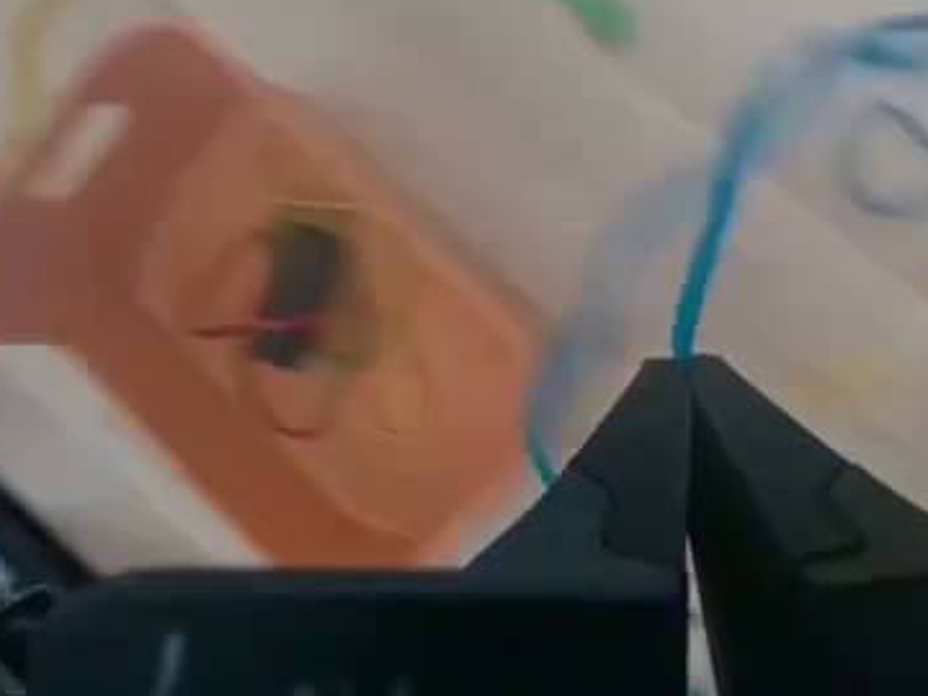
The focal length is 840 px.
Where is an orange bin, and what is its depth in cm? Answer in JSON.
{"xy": [114, 261], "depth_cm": 34.7}
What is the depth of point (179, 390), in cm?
34.2
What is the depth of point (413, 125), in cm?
34.7
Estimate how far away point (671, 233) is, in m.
0.329
